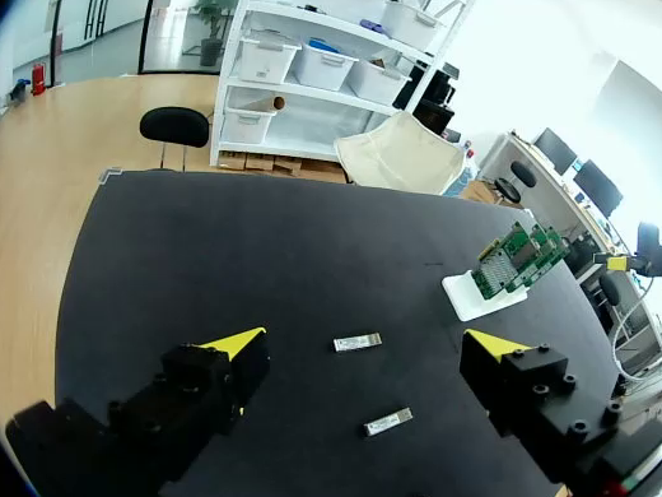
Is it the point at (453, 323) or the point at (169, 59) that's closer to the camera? The point at (453, 323) is nearer the lens.
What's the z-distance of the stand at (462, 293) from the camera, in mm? Maybe 394 mm.
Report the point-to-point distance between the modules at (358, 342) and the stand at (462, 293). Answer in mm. The distance is about 211 mm.
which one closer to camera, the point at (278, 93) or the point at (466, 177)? That would be the point at (278, 93).
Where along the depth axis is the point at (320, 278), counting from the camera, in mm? Roughly 337 mm.
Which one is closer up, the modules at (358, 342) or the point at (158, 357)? It looks like the point at (158, 357) is nearer.
